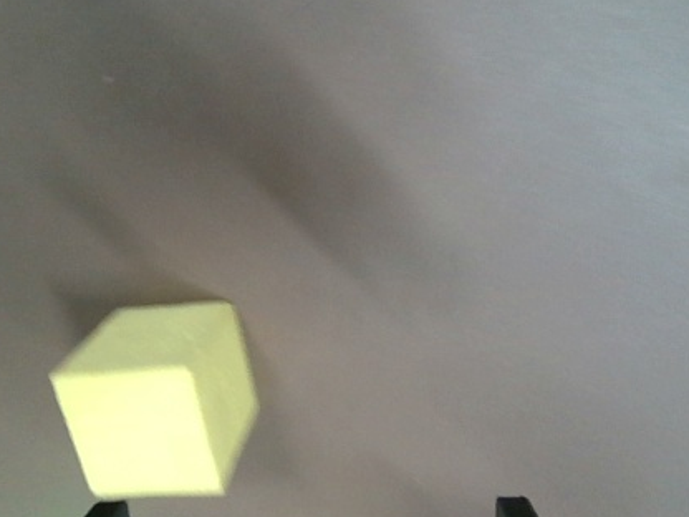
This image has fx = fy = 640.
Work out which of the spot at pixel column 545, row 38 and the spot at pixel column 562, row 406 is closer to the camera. The spot at pixel column 545, row 38
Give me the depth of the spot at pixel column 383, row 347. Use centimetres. 29.3 centimeters
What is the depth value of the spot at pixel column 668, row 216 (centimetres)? 25.4 centimeters
